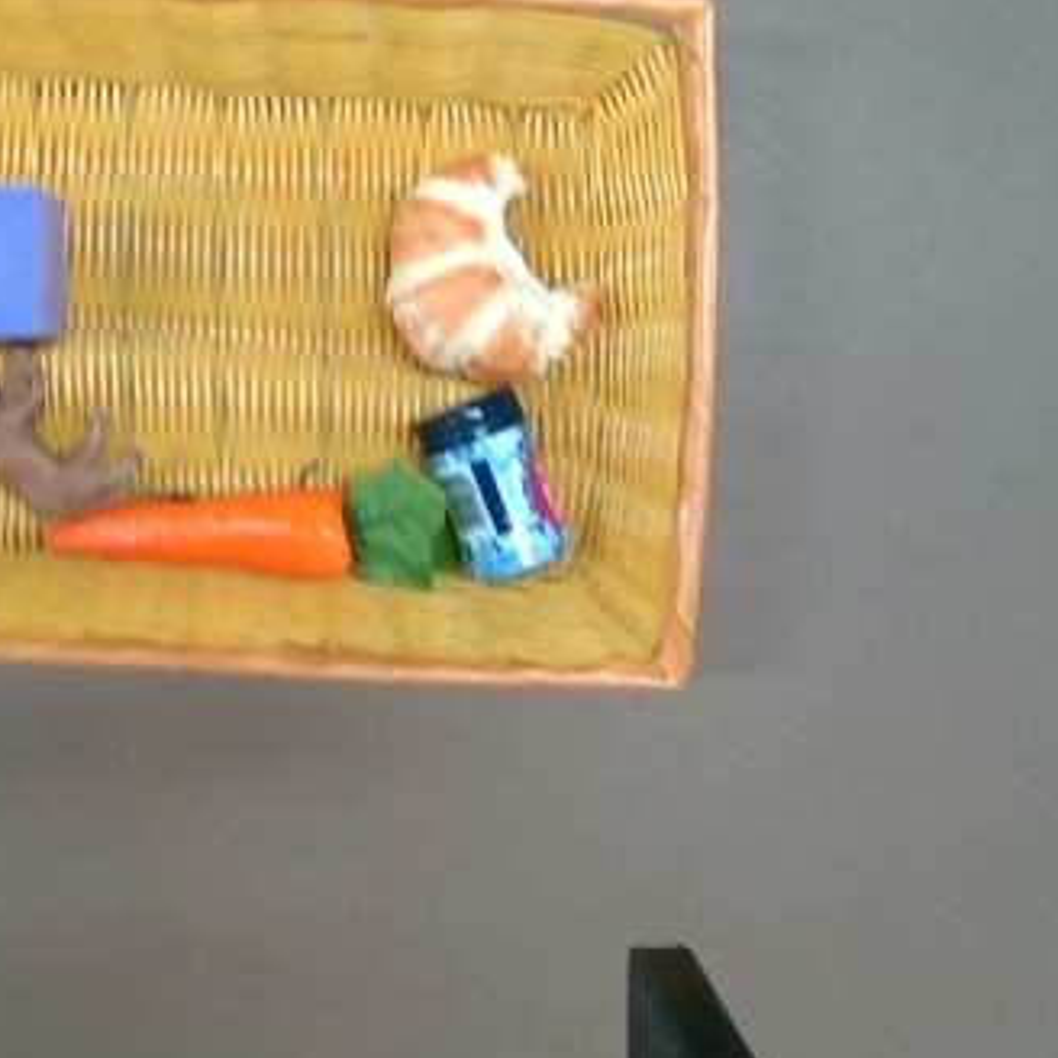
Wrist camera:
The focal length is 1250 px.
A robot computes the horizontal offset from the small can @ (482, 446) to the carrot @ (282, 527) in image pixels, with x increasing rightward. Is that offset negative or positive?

Negative

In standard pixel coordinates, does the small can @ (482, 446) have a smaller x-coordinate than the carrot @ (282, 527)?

No

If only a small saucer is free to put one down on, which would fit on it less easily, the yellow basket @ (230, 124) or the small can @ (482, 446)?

The yellow basket

